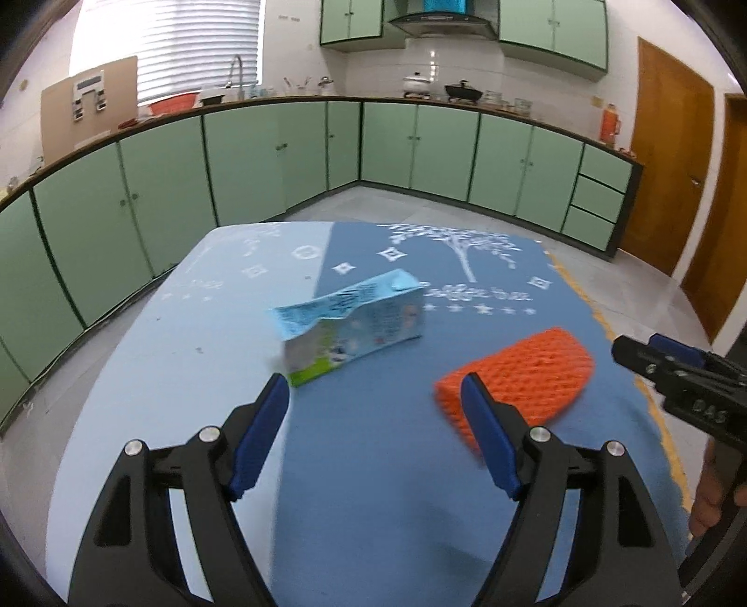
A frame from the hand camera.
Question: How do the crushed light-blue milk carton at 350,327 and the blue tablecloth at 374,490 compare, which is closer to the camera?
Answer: The blue tablecloth sits closer.

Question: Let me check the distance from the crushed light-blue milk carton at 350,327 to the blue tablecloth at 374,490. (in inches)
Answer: I'd say 4.3 in.

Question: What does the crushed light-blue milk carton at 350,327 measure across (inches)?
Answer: Roughly 2.1 in.

